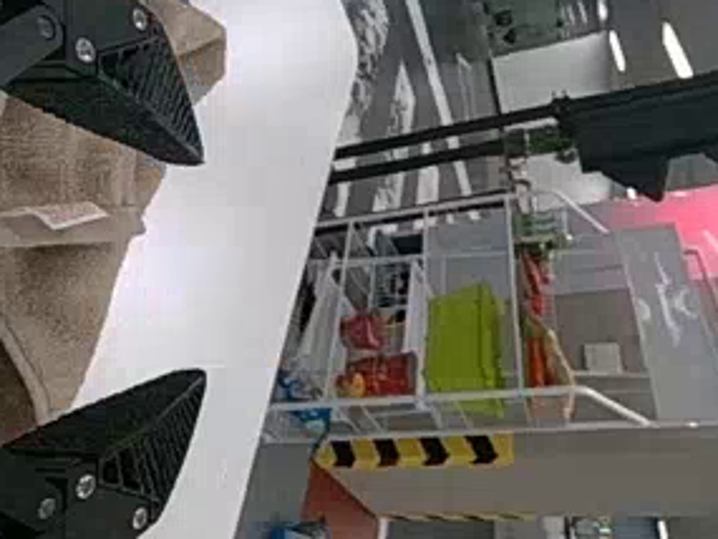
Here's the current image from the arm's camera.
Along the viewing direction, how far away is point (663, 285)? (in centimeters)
164.9 centimeters.

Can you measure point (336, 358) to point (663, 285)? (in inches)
41.3 inches.

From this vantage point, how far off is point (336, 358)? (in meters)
1.627 meters.

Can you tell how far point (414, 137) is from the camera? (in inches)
82.9 inches.

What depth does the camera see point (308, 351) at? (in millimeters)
2035 millimeters.

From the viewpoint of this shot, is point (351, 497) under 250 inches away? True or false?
True.

